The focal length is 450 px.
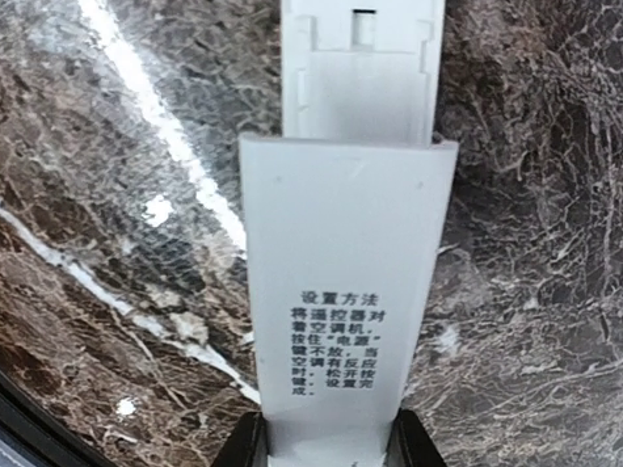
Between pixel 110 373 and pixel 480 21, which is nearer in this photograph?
pixel 480 21

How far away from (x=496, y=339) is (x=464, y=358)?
1.3cm

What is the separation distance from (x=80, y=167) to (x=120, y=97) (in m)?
0.024

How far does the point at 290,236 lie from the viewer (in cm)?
6.3

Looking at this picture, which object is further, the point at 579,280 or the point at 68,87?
the point at 579,280

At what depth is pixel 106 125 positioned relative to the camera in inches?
4.08

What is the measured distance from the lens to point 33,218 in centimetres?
11.7

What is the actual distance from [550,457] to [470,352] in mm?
120

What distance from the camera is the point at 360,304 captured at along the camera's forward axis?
0.069 metres

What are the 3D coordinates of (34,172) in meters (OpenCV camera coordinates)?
(-0.078, -0.016, 0.110)

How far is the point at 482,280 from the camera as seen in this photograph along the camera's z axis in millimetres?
132

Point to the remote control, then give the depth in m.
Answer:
(346,282), 0.067 m

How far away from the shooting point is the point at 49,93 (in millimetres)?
98

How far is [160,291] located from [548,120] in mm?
121

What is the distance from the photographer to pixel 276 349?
0.250 ft

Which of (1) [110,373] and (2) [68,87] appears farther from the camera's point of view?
(1) [110,373]

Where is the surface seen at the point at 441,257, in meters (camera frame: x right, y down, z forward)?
(0.038, 0.007, 0.127)

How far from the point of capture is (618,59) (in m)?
0.095
